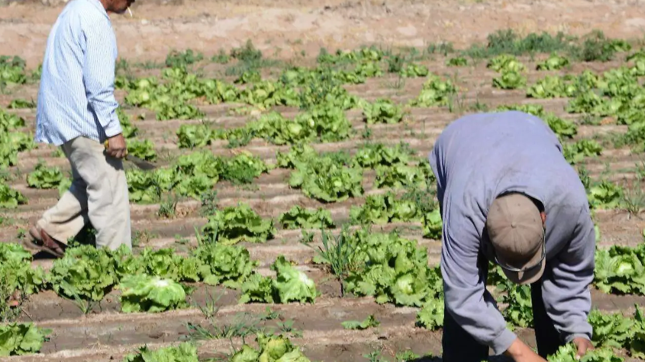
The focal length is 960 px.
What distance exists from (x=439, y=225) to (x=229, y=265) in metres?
1.65

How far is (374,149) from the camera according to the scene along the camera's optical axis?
8983 millimetres

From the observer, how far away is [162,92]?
489 inches

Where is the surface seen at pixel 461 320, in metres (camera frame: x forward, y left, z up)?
(3.96, -0.57, -0.57)

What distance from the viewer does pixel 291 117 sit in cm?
1122

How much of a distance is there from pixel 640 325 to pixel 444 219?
5.31 ft

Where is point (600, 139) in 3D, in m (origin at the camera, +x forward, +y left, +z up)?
(9.61, -2.81, 0.42)

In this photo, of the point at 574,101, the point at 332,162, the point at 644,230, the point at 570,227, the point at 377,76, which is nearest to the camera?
the point at 570,227

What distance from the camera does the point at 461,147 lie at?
13.6ft

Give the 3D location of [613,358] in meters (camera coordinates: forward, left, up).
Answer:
(4.35, -1.32, -0.81)

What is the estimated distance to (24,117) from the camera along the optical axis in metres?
11.7

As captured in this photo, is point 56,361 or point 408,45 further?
point 408,45

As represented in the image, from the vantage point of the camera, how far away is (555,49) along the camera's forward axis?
15.4 m

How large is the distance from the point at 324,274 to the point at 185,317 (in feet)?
3.50

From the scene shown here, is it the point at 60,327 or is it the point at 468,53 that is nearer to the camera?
the point at 60,327

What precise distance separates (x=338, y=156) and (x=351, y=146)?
28.2 inches

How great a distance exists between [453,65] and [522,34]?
4.00m

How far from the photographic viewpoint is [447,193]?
13.0 ft

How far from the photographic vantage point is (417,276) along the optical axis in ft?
19.4

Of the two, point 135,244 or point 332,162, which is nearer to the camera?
point 135,244

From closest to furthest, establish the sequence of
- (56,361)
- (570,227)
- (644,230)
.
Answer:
(570,227), (56,361), (644,230)

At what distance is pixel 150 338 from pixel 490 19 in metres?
14.2

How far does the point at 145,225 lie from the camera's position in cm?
766
